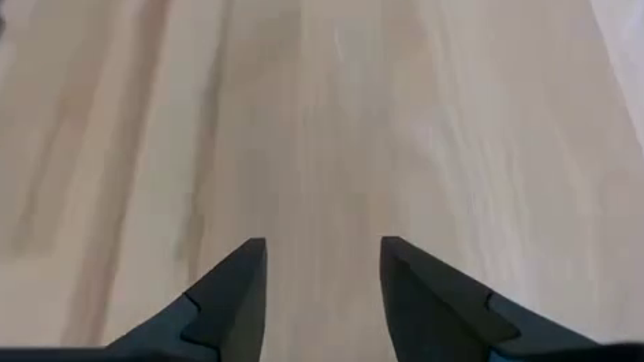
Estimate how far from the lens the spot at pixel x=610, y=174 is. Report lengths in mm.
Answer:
181
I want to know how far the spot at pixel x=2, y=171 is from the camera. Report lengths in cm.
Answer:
26.7
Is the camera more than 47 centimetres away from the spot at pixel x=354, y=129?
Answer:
Nope.
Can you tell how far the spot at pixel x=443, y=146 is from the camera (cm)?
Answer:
20.3
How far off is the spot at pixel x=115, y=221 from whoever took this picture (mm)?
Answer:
228
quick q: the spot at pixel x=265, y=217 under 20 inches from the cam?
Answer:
Yep.
